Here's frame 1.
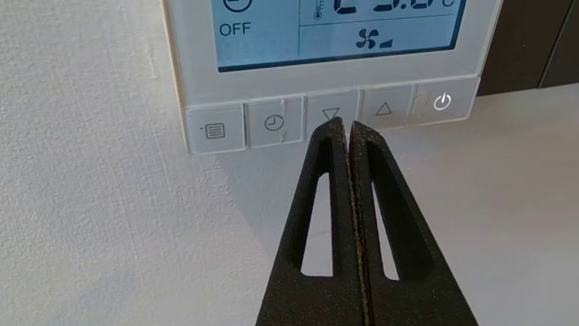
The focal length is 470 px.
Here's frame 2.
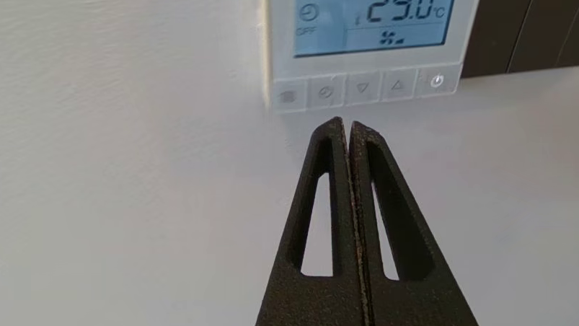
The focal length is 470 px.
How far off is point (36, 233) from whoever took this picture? 22.5 cm
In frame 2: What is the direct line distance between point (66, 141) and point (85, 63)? 3.8 cm
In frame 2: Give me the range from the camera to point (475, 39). 20.8 cm
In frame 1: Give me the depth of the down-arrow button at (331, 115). 13.5 cm
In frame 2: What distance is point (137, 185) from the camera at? 23.2 cm
